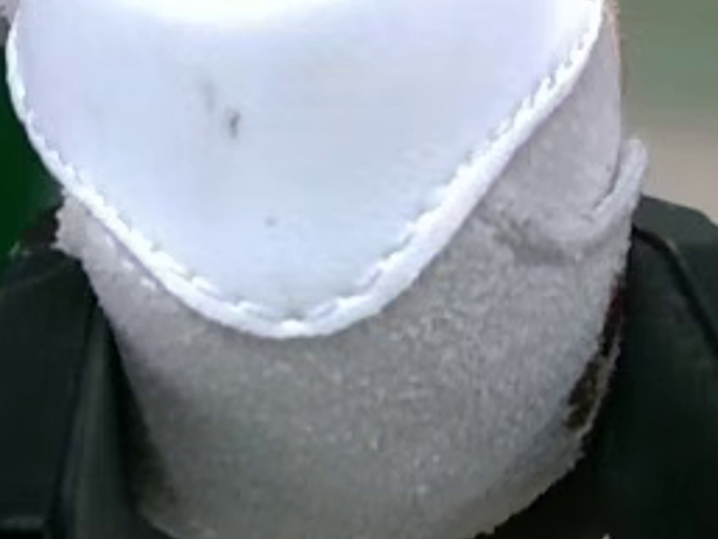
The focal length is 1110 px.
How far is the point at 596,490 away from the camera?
8.8 centimetres

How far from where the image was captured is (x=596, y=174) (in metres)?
0.073

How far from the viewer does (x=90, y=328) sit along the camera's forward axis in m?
0.072

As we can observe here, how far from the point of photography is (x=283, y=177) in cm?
6.4

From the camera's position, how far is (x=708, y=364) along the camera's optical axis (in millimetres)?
71

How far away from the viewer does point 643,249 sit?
0.081 m

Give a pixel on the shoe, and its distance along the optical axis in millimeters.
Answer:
(291, 163), 64 millimeters

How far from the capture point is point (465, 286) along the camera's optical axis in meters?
0.069

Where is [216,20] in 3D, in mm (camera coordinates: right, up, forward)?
(-8, 14, 61)

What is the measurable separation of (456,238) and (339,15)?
0.051ft

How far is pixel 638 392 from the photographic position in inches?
3.15

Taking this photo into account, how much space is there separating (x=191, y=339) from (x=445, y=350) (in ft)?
0.053

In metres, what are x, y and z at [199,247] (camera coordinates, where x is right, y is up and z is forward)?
(-0.010, 0.001, 0.067)

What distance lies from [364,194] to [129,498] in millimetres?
32
